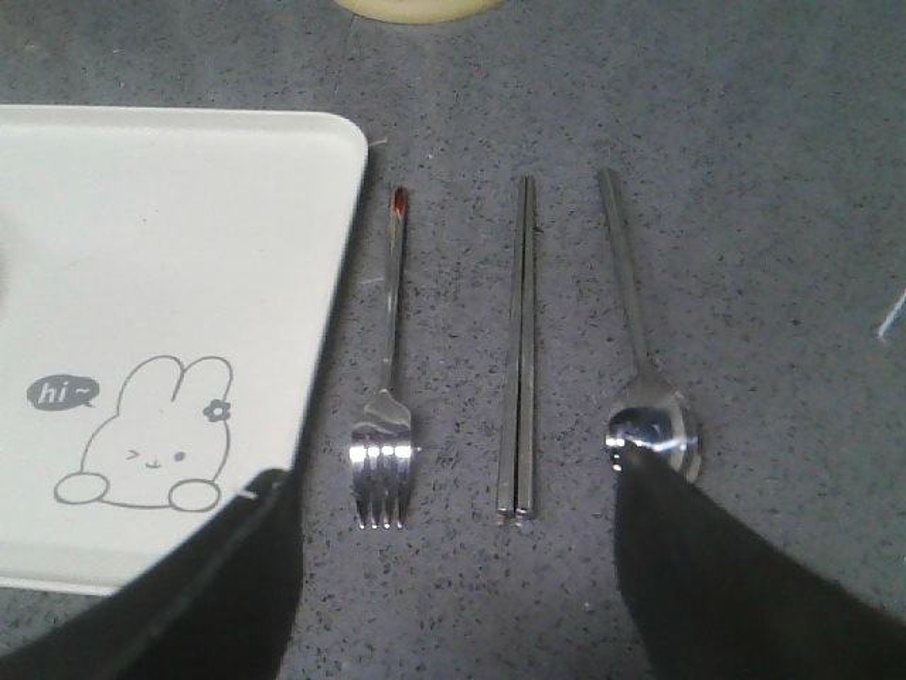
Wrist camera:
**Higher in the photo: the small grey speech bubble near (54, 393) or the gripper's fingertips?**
the small grey speech bubble near (54, 393)

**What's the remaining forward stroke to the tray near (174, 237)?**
25.4 centimetres

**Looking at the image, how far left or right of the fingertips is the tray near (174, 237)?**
left by 14.6 centimetres

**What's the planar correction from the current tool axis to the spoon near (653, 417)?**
right by 7.9 centimetres / down by 6.5 centimetres

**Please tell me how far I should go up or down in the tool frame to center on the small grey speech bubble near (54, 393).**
down by 6.6 centimetres

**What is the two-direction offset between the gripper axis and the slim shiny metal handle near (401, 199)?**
left by 3.0 centimetres / up by 0.4 centimetres

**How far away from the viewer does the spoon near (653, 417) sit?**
28.5 centimetres

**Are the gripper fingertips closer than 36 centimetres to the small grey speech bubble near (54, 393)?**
yes

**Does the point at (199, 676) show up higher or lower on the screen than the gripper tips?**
lower

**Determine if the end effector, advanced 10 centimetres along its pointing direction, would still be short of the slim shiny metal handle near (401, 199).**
yes

